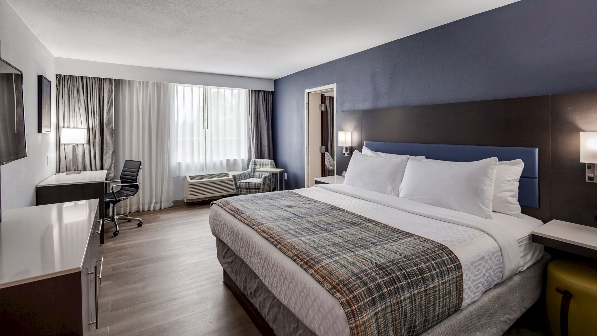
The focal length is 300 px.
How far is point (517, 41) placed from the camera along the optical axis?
253 cm

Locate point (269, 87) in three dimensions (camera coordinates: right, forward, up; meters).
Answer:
(-0.61, 6.37, 1.70)

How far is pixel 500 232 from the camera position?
1.96 m

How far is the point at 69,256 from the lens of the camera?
4.50 ft

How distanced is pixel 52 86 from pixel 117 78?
0.88 metres

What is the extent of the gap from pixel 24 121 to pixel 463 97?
3.73 m

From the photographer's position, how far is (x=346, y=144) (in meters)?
4.30

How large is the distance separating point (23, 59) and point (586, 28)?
15.8 ft

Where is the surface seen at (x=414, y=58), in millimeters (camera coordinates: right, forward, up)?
(1316, 3383, 1240)

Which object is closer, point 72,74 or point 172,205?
point 72,74

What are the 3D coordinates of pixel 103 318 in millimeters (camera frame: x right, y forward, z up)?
(-1476, 2258, -1135)

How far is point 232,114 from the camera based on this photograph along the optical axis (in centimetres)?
620

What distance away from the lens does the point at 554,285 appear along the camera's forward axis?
200 cm

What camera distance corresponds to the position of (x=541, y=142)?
237 centimetres

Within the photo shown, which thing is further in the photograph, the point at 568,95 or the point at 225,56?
the point at 225,56

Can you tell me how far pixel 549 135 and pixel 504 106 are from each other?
42cm

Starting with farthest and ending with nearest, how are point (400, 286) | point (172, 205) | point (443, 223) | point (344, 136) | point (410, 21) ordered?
point (172, 205) > point (344, 136) > point (410, 21) > point (443, 223) > point (400, 286)

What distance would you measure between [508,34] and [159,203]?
5.56 m

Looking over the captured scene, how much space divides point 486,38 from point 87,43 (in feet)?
14.7

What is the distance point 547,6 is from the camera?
2344mm

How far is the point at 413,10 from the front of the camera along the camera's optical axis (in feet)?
8.96

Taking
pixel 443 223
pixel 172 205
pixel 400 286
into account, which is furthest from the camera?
pixel 172 205

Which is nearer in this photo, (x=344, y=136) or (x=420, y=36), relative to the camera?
(x=420, y=36)
